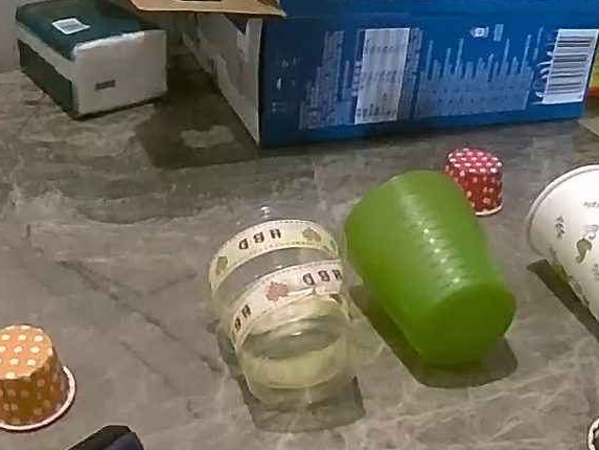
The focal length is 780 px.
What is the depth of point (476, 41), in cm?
59.7
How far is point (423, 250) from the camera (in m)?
0.38
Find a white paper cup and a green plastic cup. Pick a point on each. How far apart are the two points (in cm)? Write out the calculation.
White paper cup: pixel (590, 227), depth ≈ 42.2 cm
Green plastic cup: pixel (415, 242), depth ≈ 38.1 cm
Offset in the image plane ≈ 9.8 cm
Depth offset = 42.2 - 38.1 = 4.1 cm
Distance = √(offset in the image plane² + depth offset²) = √(9.8² + 4.1²) = 10.6 cm
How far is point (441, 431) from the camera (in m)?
0.35
